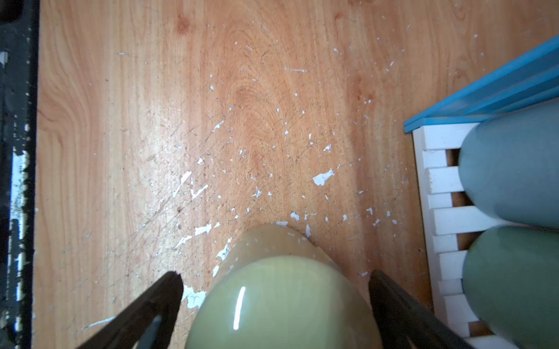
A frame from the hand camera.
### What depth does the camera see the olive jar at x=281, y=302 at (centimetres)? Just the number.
7.0

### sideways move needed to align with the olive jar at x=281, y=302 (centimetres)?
right by 0.2

